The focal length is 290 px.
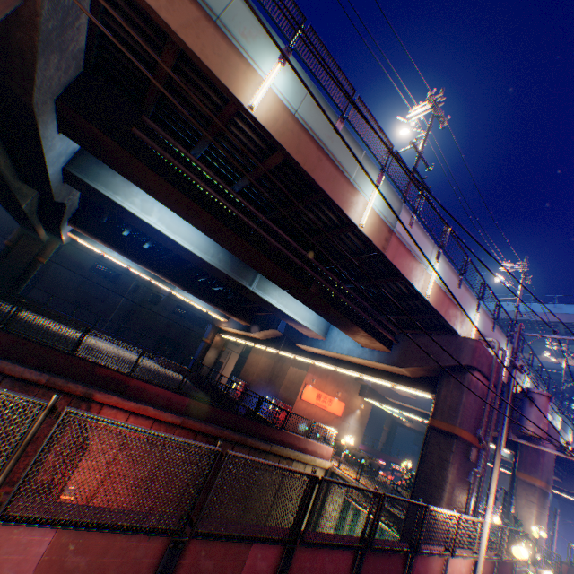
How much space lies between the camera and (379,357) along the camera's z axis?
17.0 meters

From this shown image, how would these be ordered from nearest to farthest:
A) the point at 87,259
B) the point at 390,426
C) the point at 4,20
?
the point at 4,20 < the point at 87,259 < the point at 390,426

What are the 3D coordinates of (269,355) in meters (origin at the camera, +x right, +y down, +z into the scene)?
(-2.21, 8.65, 36.19)

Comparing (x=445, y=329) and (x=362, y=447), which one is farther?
(x=362, y=447)

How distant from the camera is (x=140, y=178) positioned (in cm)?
1012

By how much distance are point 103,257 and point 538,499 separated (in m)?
51.3

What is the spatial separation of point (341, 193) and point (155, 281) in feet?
85.8

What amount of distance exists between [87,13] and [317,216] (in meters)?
8.52

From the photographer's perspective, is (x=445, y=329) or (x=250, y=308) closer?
(x=445, y=329)

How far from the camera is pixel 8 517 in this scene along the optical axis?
3.01m

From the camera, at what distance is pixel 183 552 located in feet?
13.8

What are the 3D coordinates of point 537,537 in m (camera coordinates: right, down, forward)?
(16.98, 16.98, 19.44)

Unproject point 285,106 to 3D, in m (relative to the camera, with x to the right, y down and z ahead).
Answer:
(-0.04, -5.16, 8.19)

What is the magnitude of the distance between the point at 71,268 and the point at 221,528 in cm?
4410

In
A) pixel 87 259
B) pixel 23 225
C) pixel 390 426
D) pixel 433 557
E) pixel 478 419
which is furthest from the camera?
pixel 390 426

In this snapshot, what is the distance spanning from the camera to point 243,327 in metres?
30.9

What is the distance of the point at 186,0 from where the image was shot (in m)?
6.56

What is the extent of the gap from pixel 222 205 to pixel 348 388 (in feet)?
95.6

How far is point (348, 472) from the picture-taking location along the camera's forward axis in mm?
20125

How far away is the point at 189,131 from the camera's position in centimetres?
927

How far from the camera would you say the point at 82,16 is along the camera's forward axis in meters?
6.46

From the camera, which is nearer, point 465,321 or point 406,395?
point 465,321

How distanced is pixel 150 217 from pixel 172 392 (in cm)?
880
